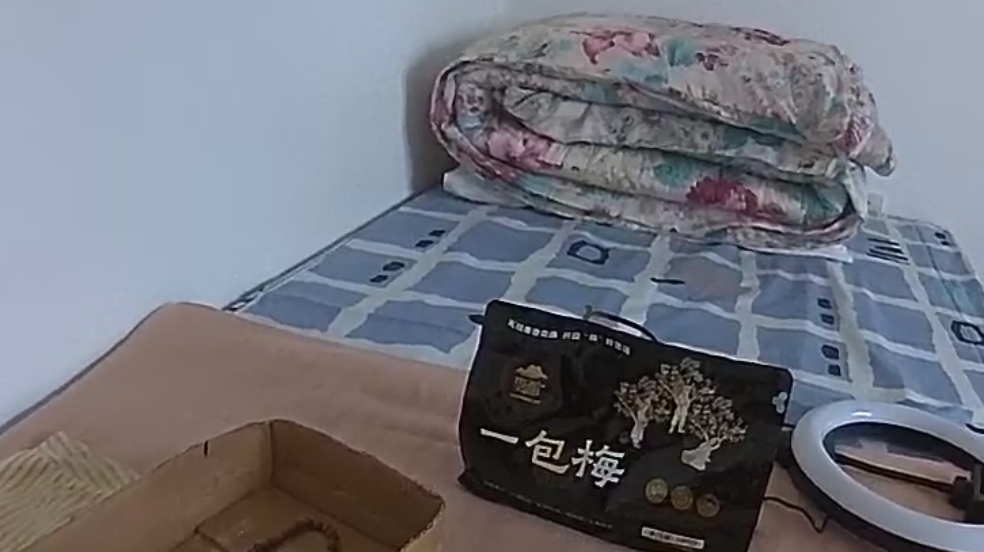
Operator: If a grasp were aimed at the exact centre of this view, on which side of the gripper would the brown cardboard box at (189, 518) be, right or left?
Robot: left
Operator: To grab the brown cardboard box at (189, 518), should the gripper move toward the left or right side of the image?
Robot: left
